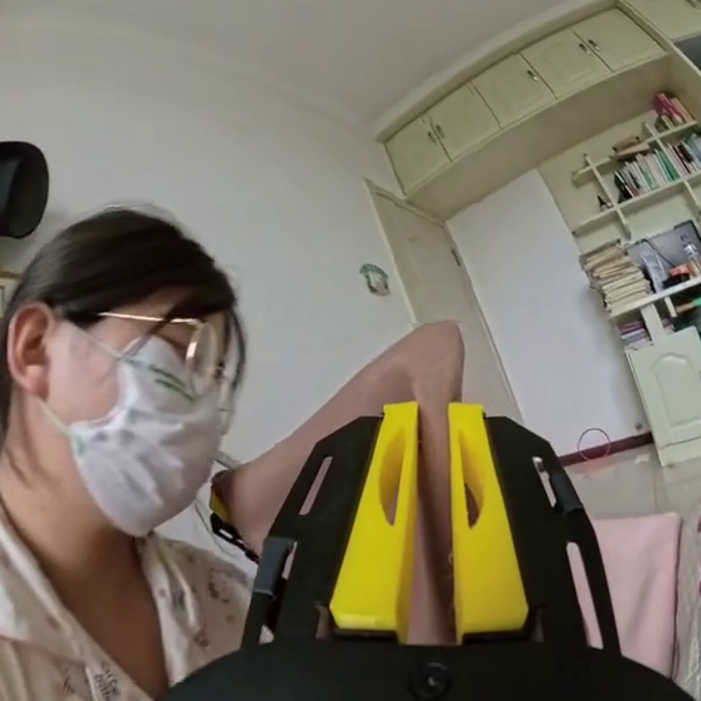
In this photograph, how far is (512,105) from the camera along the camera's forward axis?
2.588 meters

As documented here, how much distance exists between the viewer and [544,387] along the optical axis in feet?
10.104

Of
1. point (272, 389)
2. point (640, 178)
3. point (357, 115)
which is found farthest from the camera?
point (357, 115)

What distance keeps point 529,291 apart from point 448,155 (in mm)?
1549

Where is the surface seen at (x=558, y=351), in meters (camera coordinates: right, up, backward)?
(1.970, 0.052, -2.990)

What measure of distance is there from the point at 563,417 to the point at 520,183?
246.0cm

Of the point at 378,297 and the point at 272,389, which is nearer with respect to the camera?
the point at 272,389

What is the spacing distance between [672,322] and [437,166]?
8.203 ft

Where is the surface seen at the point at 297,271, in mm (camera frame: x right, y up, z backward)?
(-313, 457, -2052)

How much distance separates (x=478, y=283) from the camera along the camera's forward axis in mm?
3587

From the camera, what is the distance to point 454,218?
3803 mm

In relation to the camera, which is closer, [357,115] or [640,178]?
[640,178]

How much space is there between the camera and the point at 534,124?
2.567m

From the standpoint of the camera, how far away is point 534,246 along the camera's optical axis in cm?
314.5

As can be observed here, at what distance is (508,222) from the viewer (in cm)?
333.3

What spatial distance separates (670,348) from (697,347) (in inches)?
7.92

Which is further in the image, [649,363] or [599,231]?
[599,231]

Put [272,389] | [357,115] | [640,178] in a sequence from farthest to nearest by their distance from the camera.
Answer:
[357,115], [640,178], [272,389]

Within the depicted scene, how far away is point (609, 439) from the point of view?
2568 millimetres

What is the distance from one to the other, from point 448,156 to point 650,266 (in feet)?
6.749

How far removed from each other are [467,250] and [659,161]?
7.127 feet

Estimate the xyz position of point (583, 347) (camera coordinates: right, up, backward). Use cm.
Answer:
(214.0, 10.1, -281.1)

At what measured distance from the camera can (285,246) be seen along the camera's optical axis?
205.7 cm
